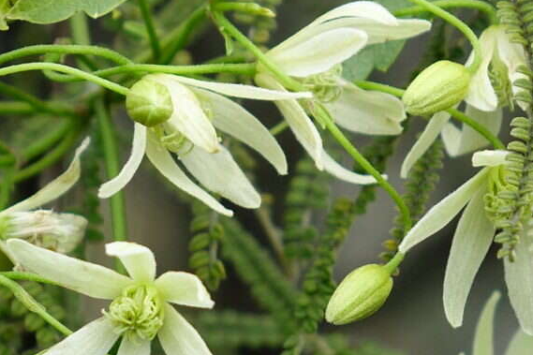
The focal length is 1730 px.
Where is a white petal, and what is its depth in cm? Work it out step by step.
Pixel: (466, 258)
Endpoints: (449, 322), (481, 195)
Span in the image = √((481 − 449)² + (322 − 195)²) = 131 px
Real span ≈ 1.5 cm
Distance from the camera = focal length × real span ÷ span in the image = 1730 × 1.5 ÷ 131 = 19.8 cm
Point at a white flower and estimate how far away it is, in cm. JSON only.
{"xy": [125, 326], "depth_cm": 18.3}
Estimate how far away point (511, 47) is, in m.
0.19
